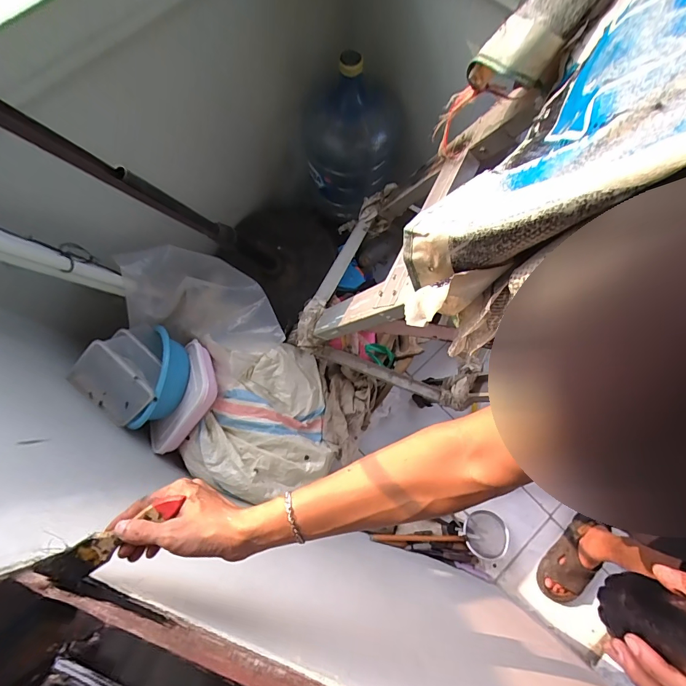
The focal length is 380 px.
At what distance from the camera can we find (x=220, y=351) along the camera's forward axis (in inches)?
36.69

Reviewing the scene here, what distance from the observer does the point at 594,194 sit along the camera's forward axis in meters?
0.261

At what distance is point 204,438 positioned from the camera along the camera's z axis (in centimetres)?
88.6

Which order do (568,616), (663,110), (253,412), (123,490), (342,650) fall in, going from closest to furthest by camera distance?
(663,110) → (342,650) → (123,490) → (253,412) → (568,616)

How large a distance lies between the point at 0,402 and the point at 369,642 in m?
0.665

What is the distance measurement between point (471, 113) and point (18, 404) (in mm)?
871

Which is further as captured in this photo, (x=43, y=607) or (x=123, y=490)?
(x=123, y=490)

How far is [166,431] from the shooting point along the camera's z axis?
0.880 metres

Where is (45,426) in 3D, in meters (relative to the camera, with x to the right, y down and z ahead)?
(-0.517, 0.146, 0.653)

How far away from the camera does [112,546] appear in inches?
14.72

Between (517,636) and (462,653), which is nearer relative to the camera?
(462,653)

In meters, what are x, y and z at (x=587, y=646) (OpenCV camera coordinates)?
(0.658, 0.817, 1.012)

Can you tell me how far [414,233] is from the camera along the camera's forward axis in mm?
368

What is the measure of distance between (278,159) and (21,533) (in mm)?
1013

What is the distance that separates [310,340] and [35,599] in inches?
24.95

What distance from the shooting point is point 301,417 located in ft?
3.134

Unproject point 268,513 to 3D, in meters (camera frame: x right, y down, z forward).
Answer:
(-0.072, 0.164, 0.362)

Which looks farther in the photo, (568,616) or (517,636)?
(568,616)

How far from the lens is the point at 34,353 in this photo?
0.799 metres

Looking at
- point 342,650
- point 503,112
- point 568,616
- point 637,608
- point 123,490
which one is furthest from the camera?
point 568,616

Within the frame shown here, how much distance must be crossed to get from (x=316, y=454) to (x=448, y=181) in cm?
66.6

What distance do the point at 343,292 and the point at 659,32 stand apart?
2.987 feet

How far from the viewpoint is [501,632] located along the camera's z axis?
0.679 metres
